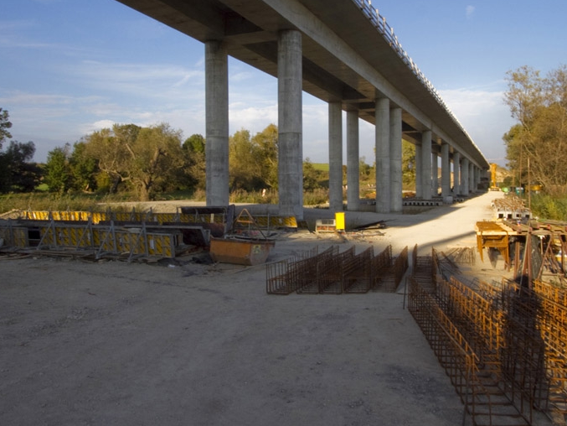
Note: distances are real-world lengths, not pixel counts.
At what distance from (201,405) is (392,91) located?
39.6 m

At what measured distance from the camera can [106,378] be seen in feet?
20.9

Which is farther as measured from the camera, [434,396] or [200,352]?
[200,352]

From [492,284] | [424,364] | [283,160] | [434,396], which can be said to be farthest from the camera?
[283,160]

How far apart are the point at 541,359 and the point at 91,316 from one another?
826 centimetres

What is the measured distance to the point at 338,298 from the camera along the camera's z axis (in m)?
10.7

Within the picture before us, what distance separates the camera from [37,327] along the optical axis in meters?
8.95

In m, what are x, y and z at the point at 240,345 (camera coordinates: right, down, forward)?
(-0.69, 2.17, 7.55)

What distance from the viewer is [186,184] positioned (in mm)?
68910

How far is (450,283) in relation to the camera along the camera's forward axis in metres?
9.29

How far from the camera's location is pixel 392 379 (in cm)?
603

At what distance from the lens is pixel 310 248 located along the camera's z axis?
1888 cm

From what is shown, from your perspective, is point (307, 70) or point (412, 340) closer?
point (412, 340)

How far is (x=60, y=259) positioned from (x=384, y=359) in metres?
12.9

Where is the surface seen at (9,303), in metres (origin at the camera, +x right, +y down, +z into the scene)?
(-6.15, 2.03, 10.66)

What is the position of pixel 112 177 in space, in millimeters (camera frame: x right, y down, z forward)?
(-24782, -5298, 66905)

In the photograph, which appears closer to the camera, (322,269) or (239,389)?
(239,389)

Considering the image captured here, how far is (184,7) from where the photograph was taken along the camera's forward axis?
2243cm

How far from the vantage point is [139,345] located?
7.70 metres

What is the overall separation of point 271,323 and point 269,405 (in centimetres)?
336

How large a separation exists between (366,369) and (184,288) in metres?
6.84

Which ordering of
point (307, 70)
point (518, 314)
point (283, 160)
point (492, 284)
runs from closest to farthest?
1. point (518, 314)
2. point (492, 284)
3. point (283, 160)
4. point (307, 70)

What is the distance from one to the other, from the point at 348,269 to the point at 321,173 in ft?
220
